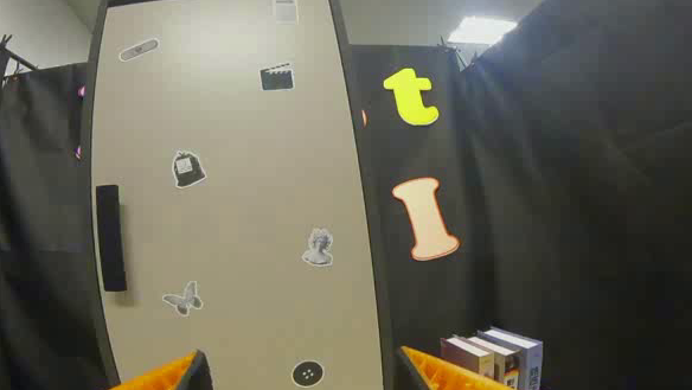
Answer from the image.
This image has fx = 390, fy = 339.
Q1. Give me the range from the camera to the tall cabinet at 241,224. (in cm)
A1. around 43.6 cm

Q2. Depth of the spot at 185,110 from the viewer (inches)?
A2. around 17.6 in

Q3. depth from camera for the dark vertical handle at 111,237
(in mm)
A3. around 383 mm

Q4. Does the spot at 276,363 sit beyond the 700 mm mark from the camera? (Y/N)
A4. N

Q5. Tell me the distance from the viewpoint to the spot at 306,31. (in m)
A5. around 0.514 m

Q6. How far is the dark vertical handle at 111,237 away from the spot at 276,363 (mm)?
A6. around 255 mm

